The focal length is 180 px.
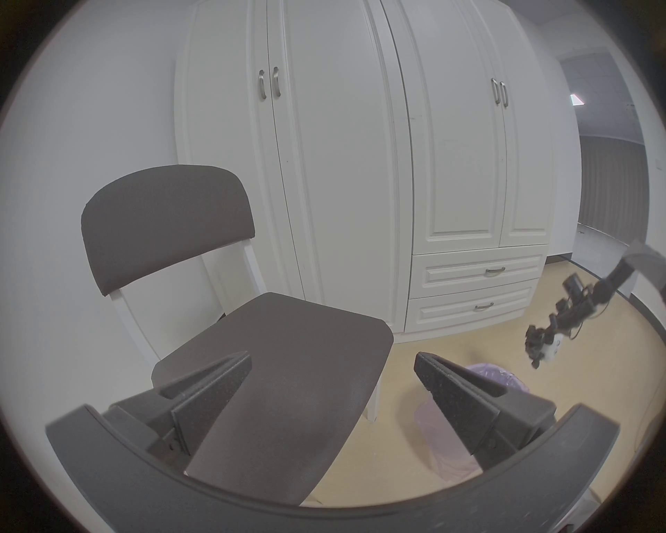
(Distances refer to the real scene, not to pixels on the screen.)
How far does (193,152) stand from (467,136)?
0.928 metres

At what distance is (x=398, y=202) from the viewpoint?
52.4 cm

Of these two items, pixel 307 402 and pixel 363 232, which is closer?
pixel 307 402

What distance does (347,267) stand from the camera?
2.043 feet

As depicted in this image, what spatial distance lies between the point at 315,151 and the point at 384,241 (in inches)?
13.97

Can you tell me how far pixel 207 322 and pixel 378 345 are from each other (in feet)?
3.086

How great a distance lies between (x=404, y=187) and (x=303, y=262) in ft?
1.354

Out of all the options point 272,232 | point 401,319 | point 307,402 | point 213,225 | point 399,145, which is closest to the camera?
point 307,402

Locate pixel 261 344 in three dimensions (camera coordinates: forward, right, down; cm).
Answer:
(30.5, -13.1, 14.3)

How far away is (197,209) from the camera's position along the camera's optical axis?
321 millimetres

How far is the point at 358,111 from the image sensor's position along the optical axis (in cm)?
41.6

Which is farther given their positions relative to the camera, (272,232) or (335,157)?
(272,232)

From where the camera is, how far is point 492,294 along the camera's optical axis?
2.122 ft

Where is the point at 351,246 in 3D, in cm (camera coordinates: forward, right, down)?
(59.0, 6.2, -6.7)

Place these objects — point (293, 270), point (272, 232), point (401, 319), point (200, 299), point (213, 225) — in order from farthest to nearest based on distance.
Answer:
1. point (200, 299)
2. point (401, 319)
3. point (293, 270)
4. point (272, 232)
5. point (213, 225)

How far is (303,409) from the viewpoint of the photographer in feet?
0.622

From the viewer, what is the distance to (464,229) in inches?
21.45

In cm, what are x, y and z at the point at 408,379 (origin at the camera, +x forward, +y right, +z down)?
(60.3, 30.1, 44.3)

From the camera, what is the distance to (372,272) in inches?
24.65

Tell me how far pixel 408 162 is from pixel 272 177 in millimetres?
416

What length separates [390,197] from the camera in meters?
0.519

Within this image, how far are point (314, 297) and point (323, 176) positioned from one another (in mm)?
428
